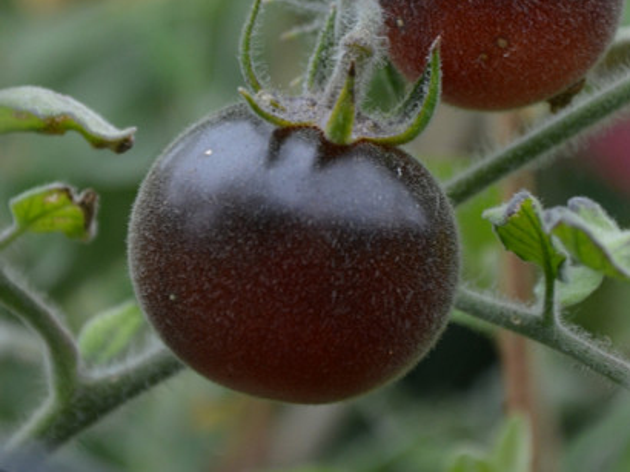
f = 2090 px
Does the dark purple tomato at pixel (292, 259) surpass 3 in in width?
no

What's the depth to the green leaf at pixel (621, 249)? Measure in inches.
Depth: 9.9 in.

